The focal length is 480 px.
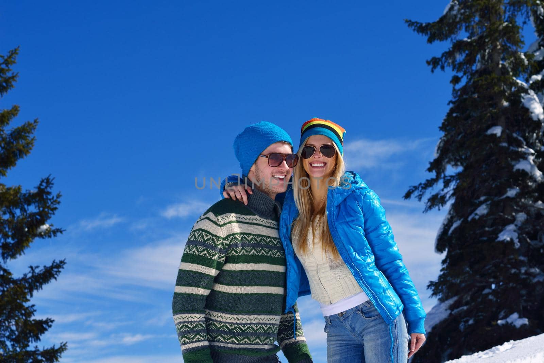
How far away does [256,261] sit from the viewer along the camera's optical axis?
10.9 ft

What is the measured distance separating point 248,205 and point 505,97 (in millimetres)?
12136

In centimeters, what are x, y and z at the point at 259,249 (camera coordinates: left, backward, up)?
(9, -335, -47)

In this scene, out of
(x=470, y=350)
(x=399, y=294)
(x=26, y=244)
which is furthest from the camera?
(x=26, y=244)

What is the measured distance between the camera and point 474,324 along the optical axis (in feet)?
40.1

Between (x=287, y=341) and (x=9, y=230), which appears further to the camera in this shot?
(x=9, y=230)

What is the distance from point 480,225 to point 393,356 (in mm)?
11010

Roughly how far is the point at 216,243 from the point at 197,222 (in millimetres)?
219

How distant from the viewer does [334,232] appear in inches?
128

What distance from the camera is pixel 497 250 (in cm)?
1212

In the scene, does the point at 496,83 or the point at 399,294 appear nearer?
the point at 399,294

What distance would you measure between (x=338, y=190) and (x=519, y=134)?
42.3ft

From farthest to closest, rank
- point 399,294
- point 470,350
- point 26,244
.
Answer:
1. point 26,244
2. point 470,350
3. point 399,294

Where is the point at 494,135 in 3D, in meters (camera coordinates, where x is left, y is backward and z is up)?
(-6.00, -13.02, 1.25)

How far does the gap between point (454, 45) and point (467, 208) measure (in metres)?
4.95

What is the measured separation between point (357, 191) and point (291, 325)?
1.19 meters

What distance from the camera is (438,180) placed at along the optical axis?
1471cm

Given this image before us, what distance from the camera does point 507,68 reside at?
45.5 ft

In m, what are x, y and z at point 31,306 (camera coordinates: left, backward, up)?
(6.78, -13.64, -3.51)

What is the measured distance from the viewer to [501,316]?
12.1m

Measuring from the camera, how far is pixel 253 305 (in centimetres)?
328

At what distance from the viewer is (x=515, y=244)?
12.1 m

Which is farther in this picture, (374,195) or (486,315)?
(486,315)
